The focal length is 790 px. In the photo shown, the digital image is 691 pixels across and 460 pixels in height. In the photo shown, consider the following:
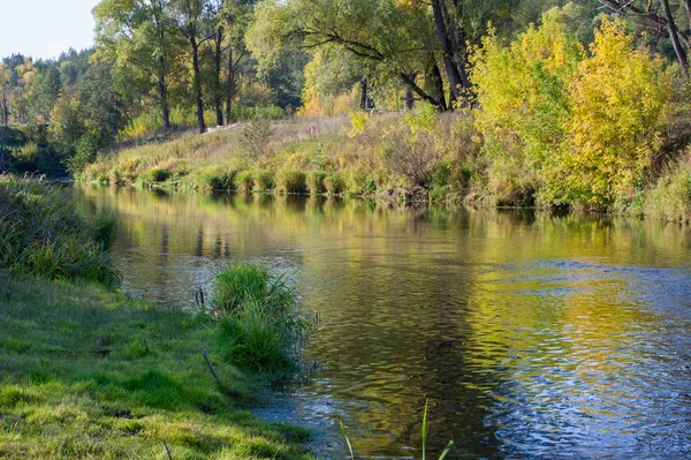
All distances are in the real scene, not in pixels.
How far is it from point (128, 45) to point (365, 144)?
28311 millimetres

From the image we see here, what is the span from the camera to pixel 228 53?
7719 centimetres

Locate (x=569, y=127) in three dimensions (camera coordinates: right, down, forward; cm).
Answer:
(986, -451, 3494)

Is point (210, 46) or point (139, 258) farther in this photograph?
point (210, 46)

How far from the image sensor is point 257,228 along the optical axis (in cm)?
3002

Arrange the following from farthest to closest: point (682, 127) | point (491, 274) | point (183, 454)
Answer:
point (682, 127) → point (491, 274) → point (183, 454)

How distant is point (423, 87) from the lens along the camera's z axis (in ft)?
165

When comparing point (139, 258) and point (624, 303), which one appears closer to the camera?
point (624, 303)

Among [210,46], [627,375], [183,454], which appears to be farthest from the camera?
[210,46]

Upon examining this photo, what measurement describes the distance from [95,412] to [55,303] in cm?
512

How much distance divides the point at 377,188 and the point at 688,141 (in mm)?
17421

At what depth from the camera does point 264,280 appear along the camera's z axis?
13594 mm

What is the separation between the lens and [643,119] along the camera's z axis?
32812 millimetres

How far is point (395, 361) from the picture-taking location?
11.6m

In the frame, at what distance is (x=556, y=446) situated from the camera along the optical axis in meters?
8.44

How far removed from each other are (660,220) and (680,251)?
9.22 metres

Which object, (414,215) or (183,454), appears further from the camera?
(414,215)

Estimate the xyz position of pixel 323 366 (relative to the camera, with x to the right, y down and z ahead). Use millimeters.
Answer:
(-322, 1951, 11398)

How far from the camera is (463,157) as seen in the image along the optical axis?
136 ft

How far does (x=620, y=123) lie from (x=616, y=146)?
1134 mm

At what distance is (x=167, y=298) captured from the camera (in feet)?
52.6

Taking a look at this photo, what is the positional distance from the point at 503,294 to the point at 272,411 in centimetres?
866

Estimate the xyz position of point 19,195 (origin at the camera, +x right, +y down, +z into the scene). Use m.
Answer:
(-6.61, -0.70, 16.08)
